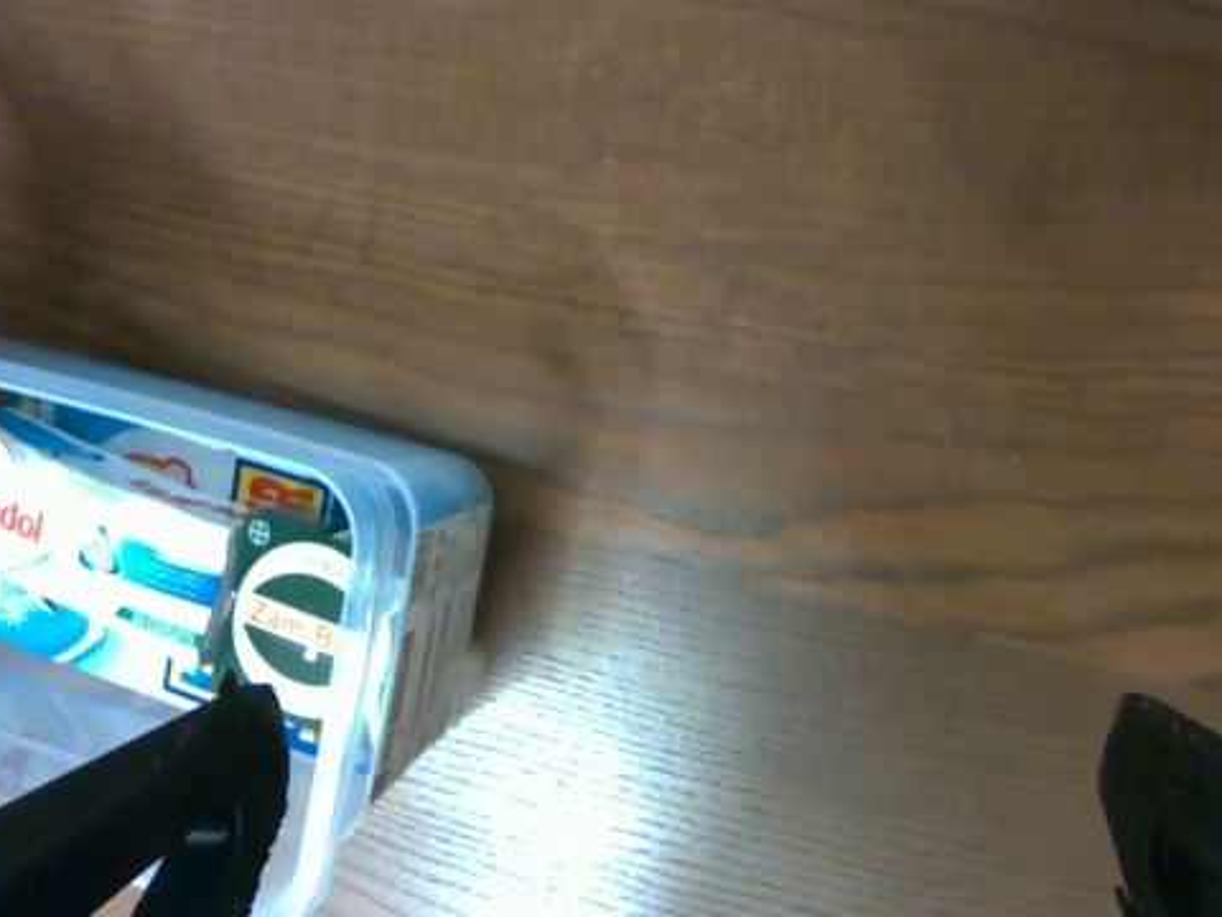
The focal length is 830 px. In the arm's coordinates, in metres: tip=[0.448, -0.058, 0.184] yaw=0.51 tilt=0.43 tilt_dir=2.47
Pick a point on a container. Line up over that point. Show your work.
Container: at (1, 717)
Going straight down, the gripper lands at: (792, 535)
Gap right in the picture ~ -0.310 m
Gap up in the picture ~ -0.077 m
Picture right, in the arm's axes = (cos(yaw), sin(yaw)) = (cos(0.51), sin(0.51)) = (0.873, 0.488)
Picture up, in the arm's axes = (-sin(yaw), cos(yaw)) = (-0.488, 0.873)
Move = gap right * picture right + gap up * picture up = -0.310 * (0.873, 0.488) + (-0.077) * (-0.488, 0.873) = (-0.233, -0.219) m
Target = tip + move = (0.448, -0.058) + (-0.233, -0.219) = (0.215, -0.277) m
Distance to move = sqrt((-0.233)**2 + (-0.219)**2) = 0.320 m
Already lined up (within 0.02 m)? 0.320 >= 0.02, so no
